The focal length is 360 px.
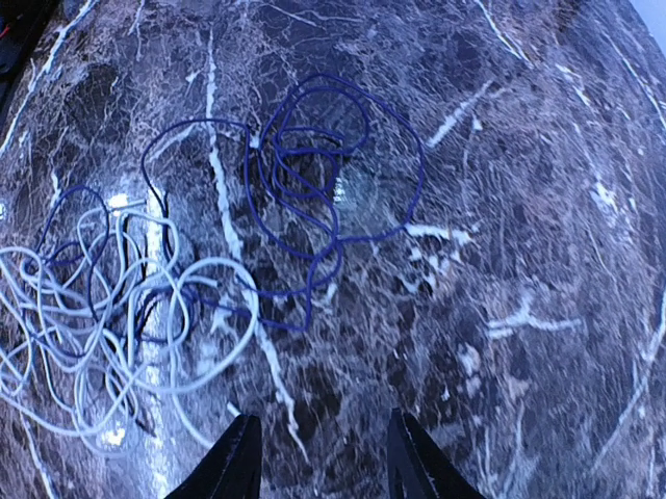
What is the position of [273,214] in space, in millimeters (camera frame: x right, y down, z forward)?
(-26, -19, 185)

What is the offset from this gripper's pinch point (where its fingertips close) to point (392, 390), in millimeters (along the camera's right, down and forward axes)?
(34, 18, 74)

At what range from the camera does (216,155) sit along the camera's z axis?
19.2cm

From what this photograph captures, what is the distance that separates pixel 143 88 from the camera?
0.664 ft

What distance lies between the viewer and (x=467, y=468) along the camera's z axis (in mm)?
158

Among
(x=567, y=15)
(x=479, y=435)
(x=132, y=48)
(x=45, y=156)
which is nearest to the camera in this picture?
(x=479, y=435)

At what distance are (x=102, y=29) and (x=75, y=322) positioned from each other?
0.234 metres

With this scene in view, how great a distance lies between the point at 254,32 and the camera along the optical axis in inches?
8.51

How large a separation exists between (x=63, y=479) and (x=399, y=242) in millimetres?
244

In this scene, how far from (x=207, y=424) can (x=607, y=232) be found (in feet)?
0.908

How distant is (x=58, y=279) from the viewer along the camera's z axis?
171mm

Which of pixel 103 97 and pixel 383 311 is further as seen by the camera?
pixel 103 97

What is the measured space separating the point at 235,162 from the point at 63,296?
0.129 m

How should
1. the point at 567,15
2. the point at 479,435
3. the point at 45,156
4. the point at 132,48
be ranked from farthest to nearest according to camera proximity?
1. the point at 567,15
2. the point at 132,48
3. the point at 45,156
4. the point at 479,435

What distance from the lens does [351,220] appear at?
0.186m

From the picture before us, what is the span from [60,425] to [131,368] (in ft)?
0.218

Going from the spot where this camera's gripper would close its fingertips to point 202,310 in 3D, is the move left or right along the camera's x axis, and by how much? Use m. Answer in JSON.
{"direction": "left", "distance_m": 0.062}

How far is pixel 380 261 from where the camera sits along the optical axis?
0.182 metres

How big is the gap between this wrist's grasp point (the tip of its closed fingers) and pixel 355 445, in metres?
0.082

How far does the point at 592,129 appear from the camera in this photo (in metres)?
0.213

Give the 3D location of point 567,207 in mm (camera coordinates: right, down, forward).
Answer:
(161, -28, 195)

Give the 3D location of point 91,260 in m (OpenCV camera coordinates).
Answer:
(-0.132, 0.006, 0.173)

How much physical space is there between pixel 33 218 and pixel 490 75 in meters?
0.329

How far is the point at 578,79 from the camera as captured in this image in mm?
226

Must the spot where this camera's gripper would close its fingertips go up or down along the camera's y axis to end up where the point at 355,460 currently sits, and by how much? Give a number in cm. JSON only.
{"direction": "down", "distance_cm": 5.4}

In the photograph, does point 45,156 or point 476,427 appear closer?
point 476,427

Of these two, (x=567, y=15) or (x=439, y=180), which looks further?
(x=567, y=15)
